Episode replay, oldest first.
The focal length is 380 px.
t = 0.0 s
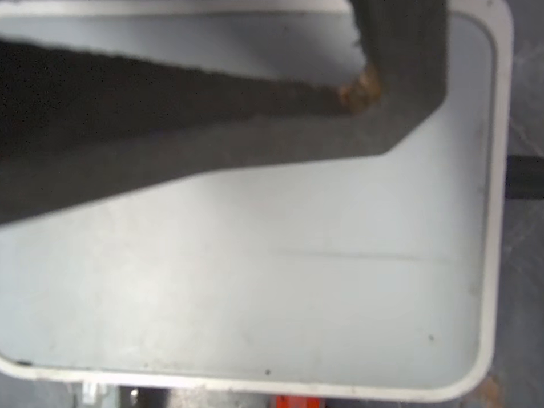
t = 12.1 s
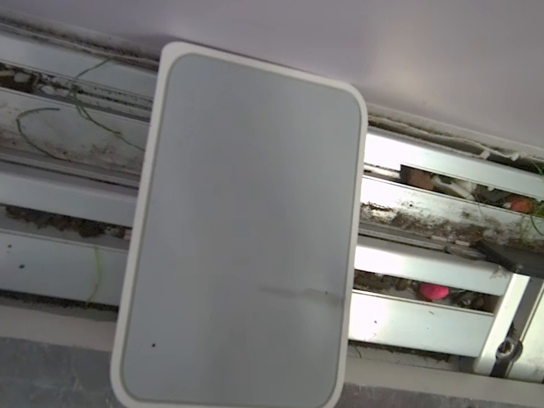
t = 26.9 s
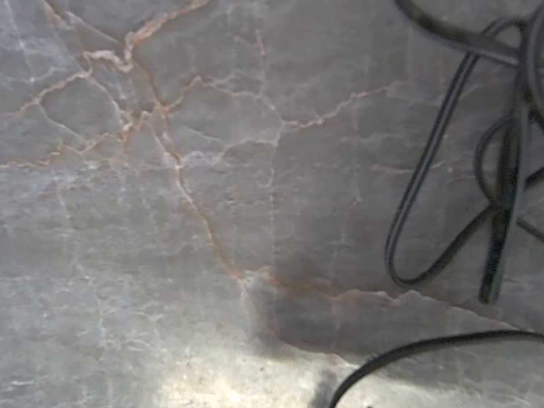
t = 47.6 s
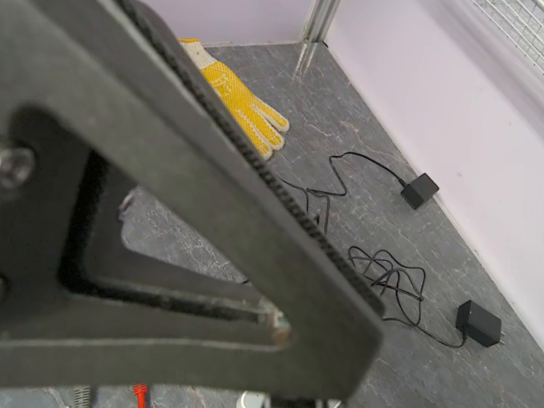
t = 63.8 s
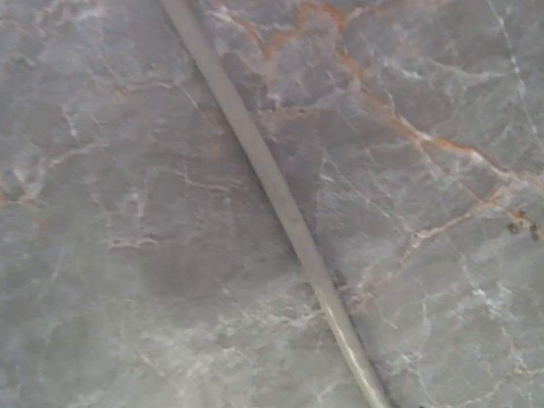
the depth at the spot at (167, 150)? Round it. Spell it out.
eleven centimetres
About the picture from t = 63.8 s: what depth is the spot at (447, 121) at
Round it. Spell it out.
eleven centimetres
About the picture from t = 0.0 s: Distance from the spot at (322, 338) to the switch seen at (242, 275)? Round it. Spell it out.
two centimetres
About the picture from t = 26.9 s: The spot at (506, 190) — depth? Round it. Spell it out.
nine centimetres
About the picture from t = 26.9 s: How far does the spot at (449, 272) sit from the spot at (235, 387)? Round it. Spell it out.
seven centimetres
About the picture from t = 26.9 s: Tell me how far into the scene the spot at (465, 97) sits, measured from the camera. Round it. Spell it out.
nine centimetres
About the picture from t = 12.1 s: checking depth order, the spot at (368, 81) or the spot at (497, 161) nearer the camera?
the spot at (368, 81)
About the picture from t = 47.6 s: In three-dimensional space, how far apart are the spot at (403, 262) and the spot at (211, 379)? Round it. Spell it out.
fifty-one centimetres
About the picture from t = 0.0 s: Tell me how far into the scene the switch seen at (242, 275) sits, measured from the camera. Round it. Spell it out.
seven centimetres
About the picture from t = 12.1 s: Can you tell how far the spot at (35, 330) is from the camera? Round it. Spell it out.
thirteen centimetres
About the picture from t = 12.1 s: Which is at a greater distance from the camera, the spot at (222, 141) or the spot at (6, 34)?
the spot at (6, 34)
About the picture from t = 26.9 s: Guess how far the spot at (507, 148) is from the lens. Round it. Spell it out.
nine centimetres
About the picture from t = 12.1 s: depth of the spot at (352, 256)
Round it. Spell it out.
twelve centimetres
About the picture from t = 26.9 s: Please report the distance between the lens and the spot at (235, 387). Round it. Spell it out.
twelve centimetres
